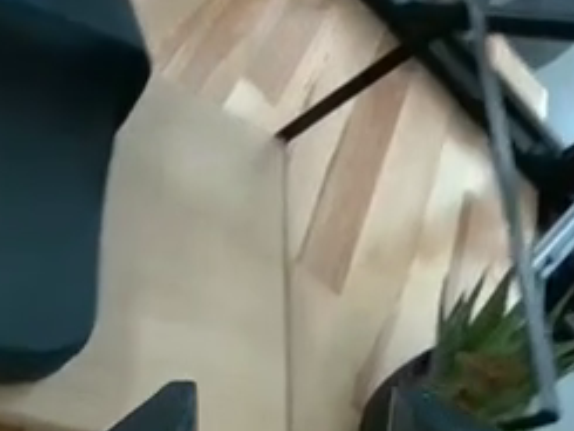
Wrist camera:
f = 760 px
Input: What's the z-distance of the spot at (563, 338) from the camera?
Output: The spot at (563, 338) sits about 34.8 inches away.
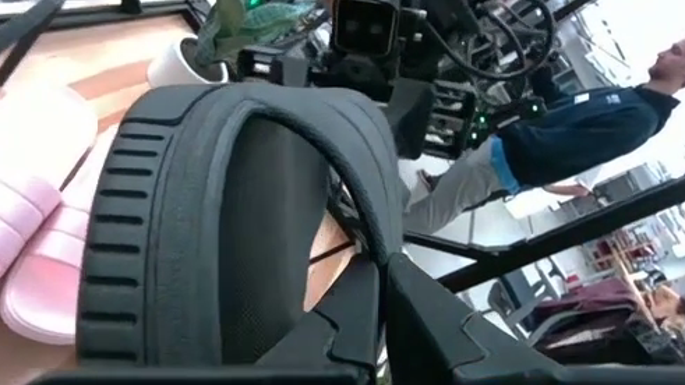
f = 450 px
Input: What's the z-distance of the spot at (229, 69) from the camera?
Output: The spot at (229, 69) sits about 30.5 inches away.
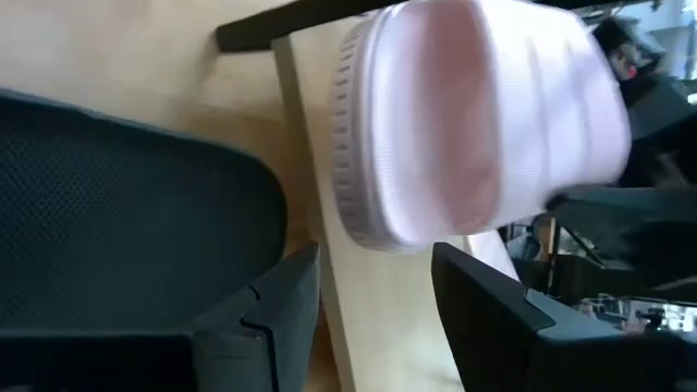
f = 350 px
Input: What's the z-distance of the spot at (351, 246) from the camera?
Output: The spot at (351, 246) sits about 8.1 inches away.
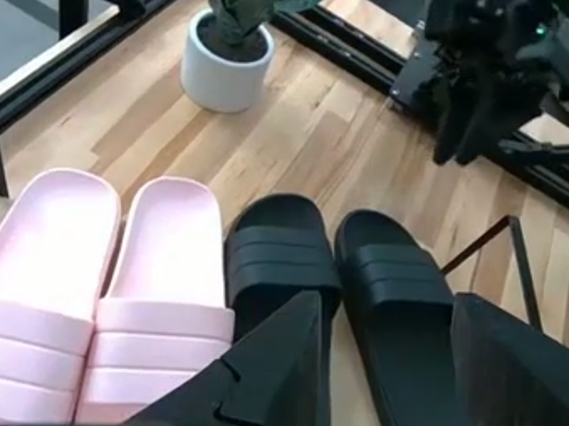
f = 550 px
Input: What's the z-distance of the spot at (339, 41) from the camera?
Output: The spot at (339, 41) sits about 31.0 inches away.
